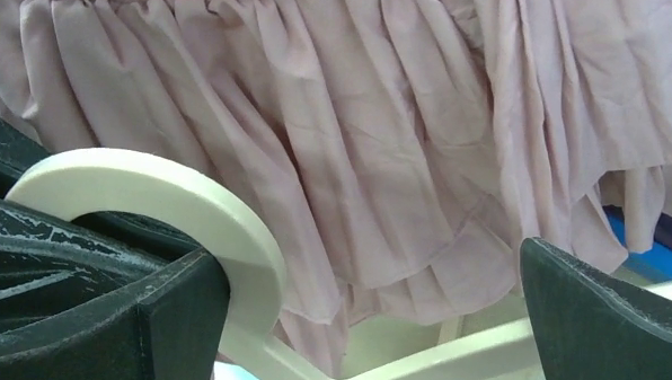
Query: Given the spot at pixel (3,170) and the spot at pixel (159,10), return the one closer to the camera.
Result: spot at pixel (3,170)
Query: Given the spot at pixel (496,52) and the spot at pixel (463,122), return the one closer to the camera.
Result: spot at pixel (496,52)
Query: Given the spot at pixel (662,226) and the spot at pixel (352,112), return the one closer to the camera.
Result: spot at pixel (352,112)
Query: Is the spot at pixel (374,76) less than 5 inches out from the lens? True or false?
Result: false
